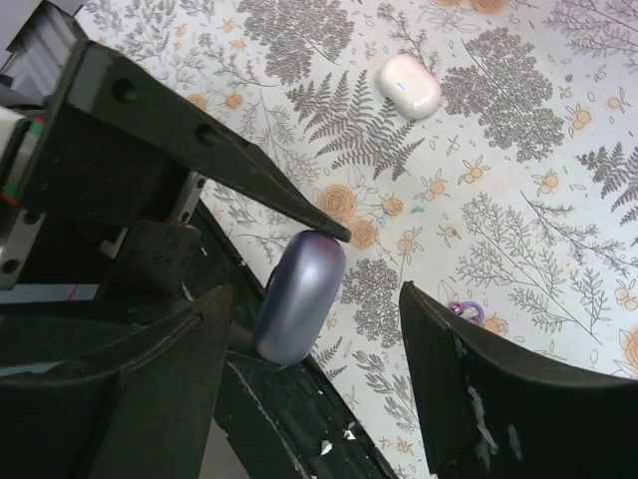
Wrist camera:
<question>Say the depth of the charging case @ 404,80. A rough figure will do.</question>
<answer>Roughly 14 in.</answer>
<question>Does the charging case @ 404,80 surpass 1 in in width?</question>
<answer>Yes.</answer>
